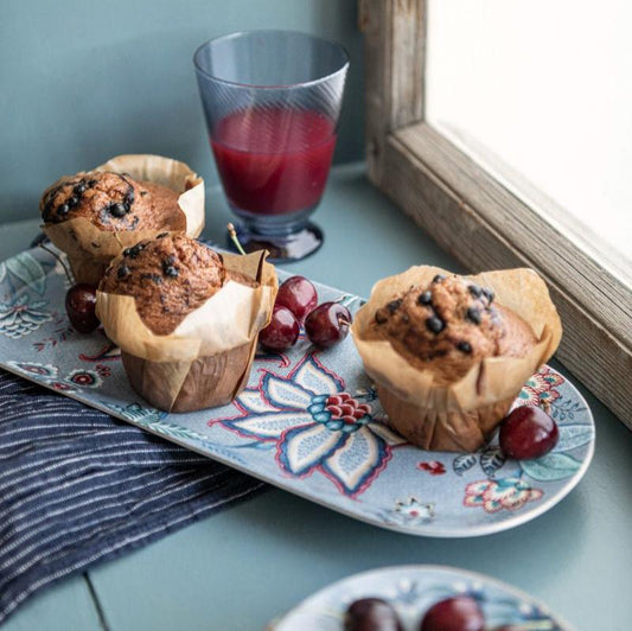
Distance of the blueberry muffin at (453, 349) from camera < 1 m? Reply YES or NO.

YES

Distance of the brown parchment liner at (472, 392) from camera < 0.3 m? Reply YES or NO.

NO

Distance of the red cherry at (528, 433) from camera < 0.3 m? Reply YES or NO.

NO

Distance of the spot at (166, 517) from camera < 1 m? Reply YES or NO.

YES

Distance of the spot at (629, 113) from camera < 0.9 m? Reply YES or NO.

YES

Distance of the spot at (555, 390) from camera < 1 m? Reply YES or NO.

YES

